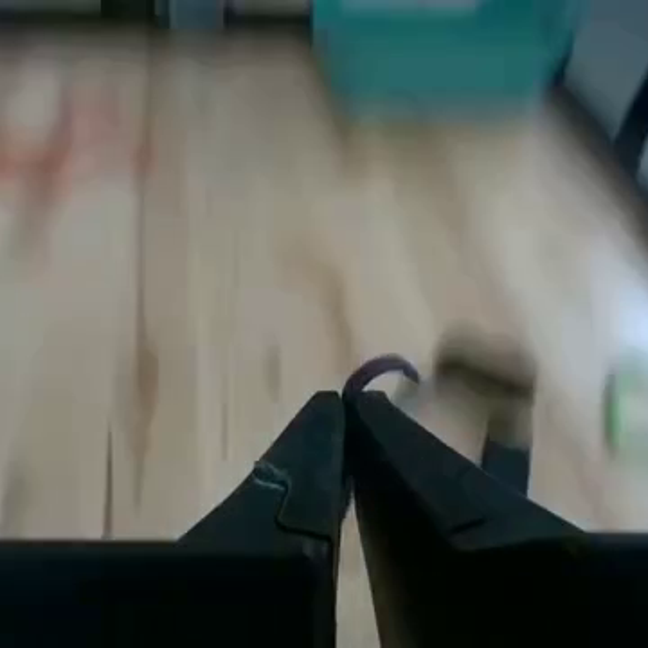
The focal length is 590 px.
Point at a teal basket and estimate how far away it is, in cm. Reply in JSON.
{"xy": [413, 60], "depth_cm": 44.0}
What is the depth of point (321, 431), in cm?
8.6
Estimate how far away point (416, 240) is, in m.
0.388
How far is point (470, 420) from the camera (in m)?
0.301
